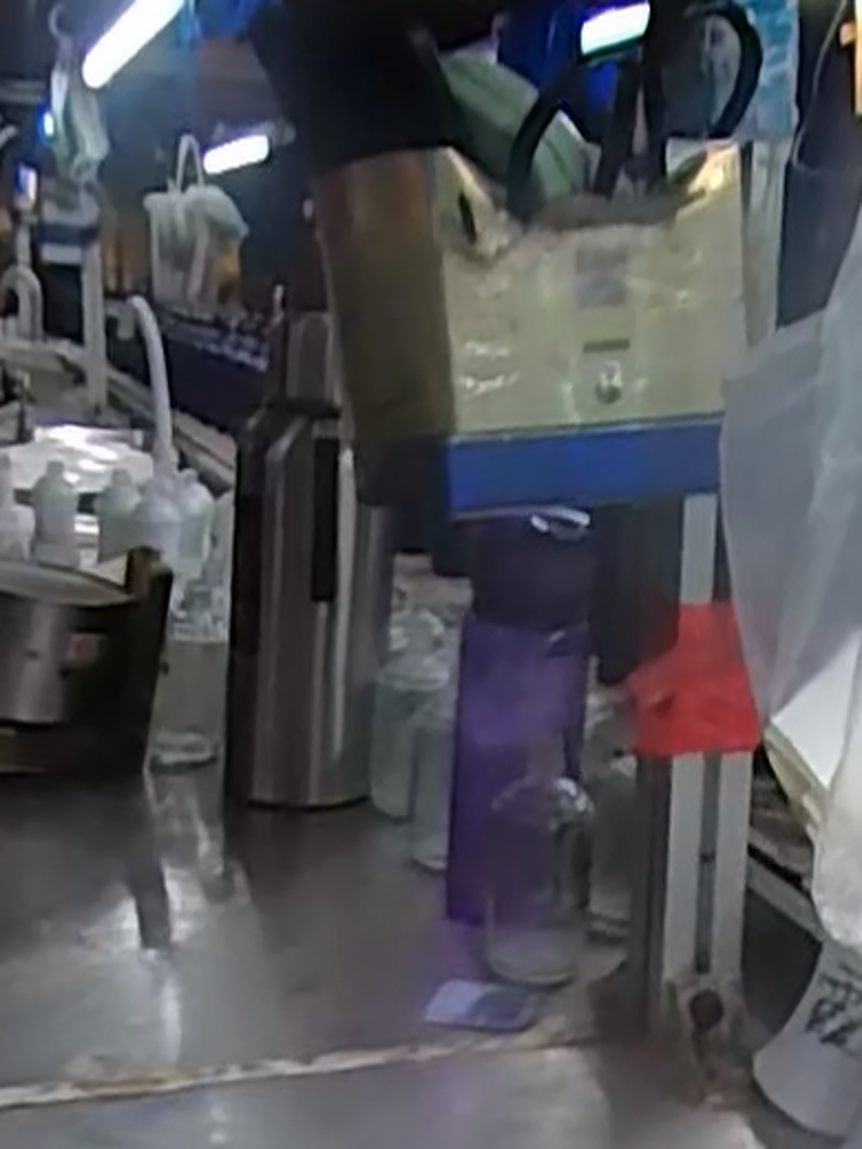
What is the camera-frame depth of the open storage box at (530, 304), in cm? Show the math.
Opposite edges: (333, 326), (747, 326)
Actual span across the line of sight: about 16.9 cm
Span in the image = 747 - 333 = 414 px
Focal length: about 1590 px
Distance from the camera = focal length * actual span / span in the image = 1590 * 16.9 / 414 = 64.9 cm
